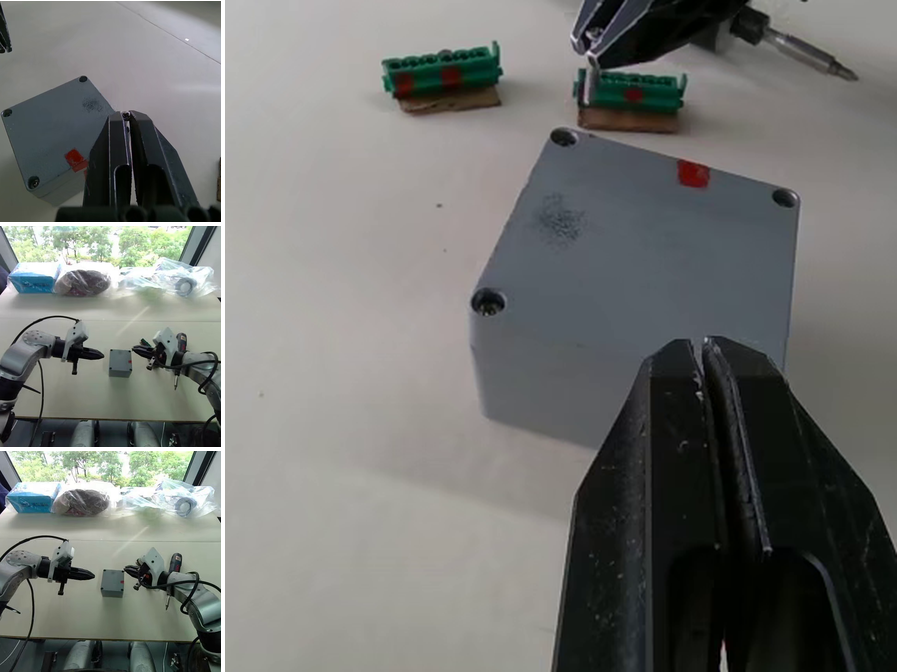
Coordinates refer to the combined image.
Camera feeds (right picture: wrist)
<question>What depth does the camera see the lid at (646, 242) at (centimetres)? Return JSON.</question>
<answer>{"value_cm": 17.0}</answer>
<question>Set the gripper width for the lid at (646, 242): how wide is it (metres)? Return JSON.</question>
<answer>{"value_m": 0.078}</answer>
